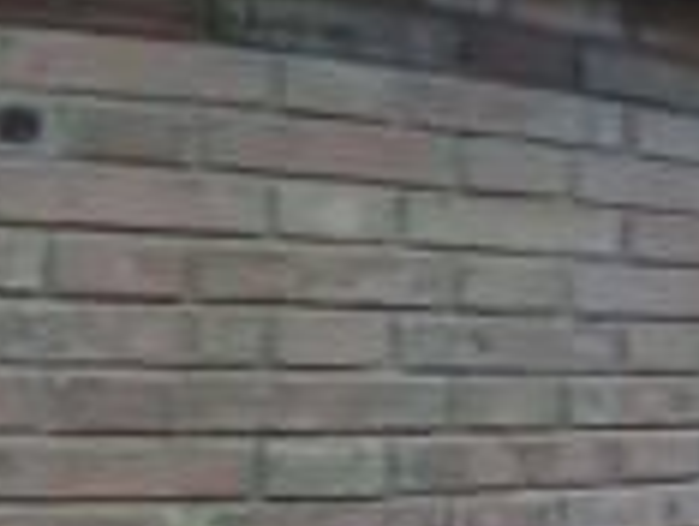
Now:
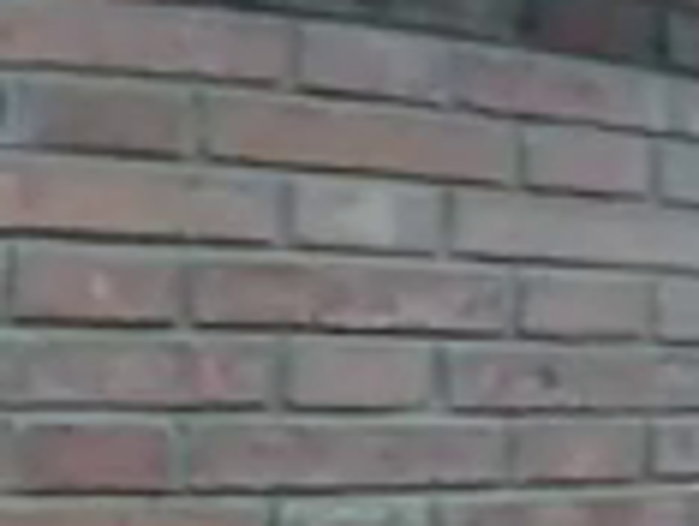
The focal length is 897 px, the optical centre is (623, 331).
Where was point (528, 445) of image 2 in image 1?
[466, 398]
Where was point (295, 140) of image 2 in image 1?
[278, 152]
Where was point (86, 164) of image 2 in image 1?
[110, 170]
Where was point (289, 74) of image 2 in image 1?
[273, 98]
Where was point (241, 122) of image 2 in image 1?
[235, 137]
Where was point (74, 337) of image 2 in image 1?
[101, 309]
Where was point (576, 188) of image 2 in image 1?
[506, 190]
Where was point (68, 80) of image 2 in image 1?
[94, 102]
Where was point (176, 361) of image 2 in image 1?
[183, 329]
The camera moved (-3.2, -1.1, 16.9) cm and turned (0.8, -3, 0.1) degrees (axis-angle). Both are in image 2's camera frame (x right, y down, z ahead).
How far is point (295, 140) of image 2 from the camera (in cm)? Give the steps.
Same point in image 1: (278, 152)
Lens distortion: too large to triangulate
Depth by eye ≈ 61.8 cm
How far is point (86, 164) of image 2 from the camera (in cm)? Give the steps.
Same point in image 1: (110, 170)
Lens distortion: too large to triangulate
Depth by eye ≈ 55.7 cm
